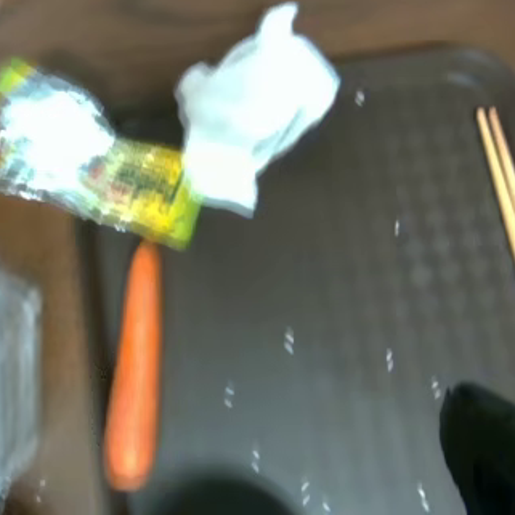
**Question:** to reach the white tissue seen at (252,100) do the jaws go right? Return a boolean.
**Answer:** True

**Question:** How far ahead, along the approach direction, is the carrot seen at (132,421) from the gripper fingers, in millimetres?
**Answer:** Roughly 141 mm

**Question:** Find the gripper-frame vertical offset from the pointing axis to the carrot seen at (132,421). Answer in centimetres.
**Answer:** 15.2 cm down

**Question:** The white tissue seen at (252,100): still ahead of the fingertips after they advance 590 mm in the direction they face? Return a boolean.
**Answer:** False

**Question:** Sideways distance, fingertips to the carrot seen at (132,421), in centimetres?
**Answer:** 3.4 cm left

